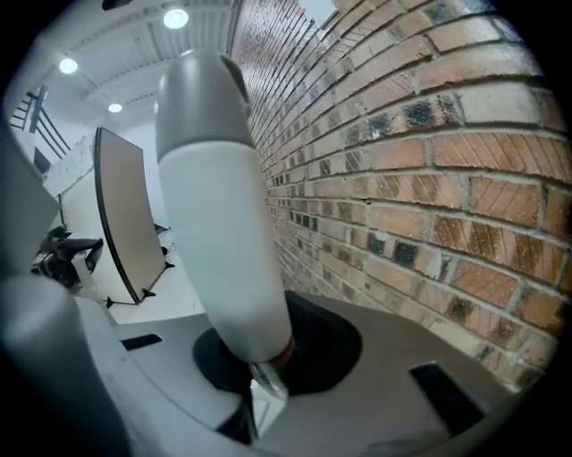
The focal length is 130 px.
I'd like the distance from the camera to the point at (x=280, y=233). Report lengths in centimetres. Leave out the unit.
83.6
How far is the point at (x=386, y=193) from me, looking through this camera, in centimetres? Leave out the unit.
21.3
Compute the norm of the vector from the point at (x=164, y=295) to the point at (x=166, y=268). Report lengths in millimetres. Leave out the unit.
772
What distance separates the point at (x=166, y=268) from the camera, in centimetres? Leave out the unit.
163.4
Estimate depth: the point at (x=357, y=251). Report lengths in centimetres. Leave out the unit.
30.7
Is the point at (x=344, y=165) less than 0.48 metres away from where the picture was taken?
Yes
